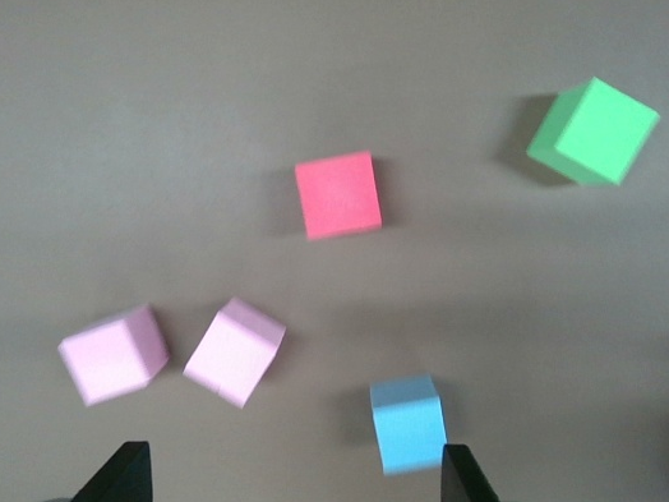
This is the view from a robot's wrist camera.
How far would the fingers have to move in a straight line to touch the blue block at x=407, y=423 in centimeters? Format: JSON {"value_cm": 29}
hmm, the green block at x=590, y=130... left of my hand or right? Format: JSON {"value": "right"}
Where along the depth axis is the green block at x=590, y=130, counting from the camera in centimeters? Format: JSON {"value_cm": 39}
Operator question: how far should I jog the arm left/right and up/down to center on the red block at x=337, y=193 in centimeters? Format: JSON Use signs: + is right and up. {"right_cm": 2, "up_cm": 12}
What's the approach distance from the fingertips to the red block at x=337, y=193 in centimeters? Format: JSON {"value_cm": 25}
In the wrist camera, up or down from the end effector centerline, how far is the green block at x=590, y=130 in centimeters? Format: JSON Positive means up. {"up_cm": 16}
